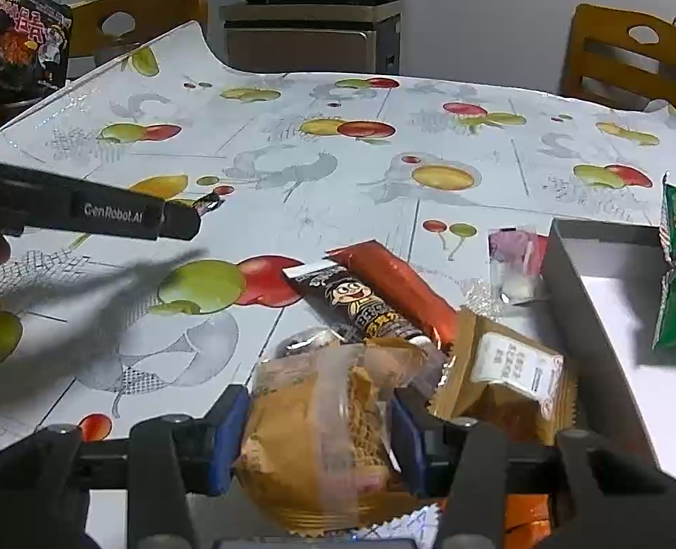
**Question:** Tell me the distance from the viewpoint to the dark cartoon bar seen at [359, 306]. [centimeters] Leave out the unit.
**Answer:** 26.4

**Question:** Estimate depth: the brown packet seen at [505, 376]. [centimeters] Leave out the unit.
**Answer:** 19.9

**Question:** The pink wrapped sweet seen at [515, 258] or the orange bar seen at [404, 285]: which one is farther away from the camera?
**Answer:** pink wrapped sweet

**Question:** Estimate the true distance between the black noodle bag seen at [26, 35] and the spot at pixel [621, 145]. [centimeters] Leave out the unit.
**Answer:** 78.5

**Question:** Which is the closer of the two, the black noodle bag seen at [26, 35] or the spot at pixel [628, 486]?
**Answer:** spot at pixel [628, 486]

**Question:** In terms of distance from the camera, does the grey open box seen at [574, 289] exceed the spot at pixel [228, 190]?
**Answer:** No.

